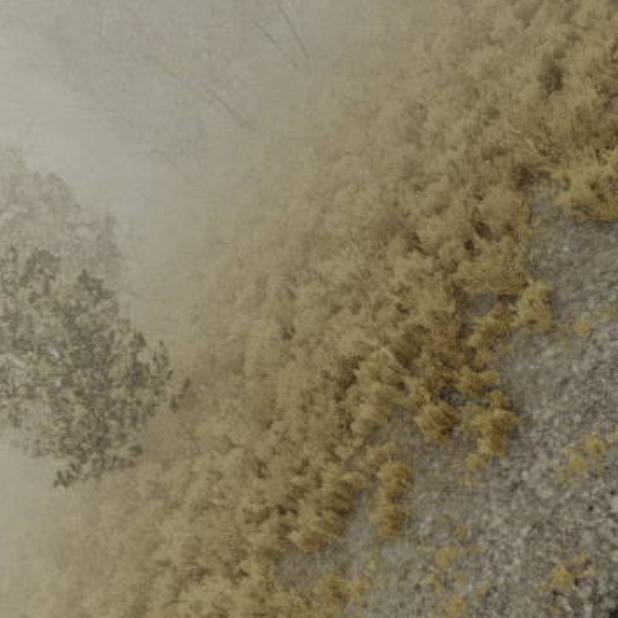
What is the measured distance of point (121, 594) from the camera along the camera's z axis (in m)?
7.80

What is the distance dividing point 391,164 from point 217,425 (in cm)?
537

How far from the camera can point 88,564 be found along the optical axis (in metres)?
9.58

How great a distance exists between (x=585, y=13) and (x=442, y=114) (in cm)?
227

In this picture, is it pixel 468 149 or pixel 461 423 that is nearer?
pixel 461 423

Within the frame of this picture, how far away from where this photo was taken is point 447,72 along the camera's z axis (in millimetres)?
9592

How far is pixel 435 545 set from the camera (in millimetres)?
4487

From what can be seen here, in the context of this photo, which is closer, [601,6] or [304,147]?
[601,6]

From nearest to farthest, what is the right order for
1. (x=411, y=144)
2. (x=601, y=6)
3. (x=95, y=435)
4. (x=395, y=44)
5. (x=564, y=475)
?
(x=564, y=475), (x=601, y=6), (x=95, y=435), (x=411, y=144), (x=395, y=44)

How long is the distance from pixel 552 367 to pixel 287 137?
46.4 feet

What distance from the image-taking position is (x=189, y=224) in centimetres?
2006

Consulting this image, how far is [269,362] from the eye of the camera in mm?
8882

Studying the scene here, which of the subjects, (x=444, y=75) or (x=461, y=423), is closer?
(x=461, y=423)

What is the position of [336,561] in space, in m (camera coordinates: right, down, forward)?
(0.27, 2.52, 5.28)

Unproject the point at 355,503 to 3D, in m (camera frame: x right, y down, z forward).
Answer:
(0.49, 2.04, 5.60)

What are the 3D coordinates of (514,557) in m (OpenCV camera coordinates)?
(1.53, 1.86, 3.88)

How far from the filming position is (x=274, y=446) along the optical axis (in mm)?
7639

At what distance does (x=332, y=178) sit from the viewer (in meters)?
11.4

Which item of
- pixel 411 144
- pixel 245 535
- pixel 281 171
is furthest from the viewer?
pixel 281 171

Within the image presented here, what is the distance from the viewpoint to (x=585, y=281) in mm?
5074

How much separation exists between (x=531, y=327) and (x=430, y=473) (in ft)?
5.59

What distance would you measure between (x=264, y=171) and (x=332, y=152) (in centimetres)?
461

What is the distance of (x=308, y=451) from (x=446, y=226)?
3468mm
